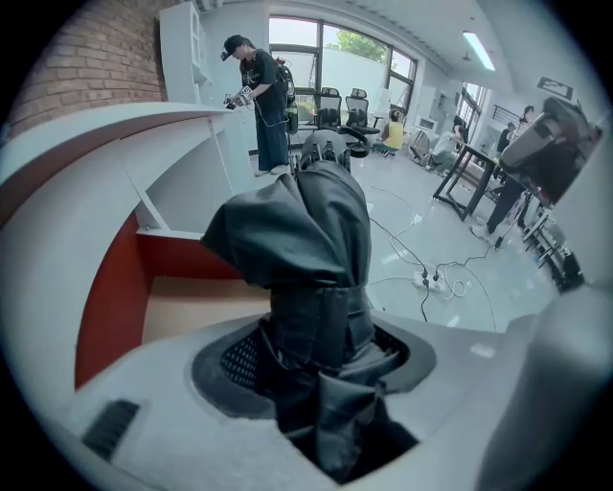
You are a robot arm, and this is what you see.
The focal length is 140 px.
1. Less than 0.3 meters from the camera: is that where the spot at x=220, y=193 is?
no
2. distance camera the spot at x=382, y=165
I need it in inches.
82 inches
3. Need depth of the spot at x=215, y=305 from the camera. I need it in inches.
8 inches
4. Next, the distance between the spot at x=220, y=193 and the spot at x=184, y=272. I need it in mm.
549 millimeters
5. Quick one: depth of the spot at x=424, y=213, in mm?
1238 millimeters
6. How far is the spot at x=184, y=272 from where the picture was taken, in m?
0.19 meters
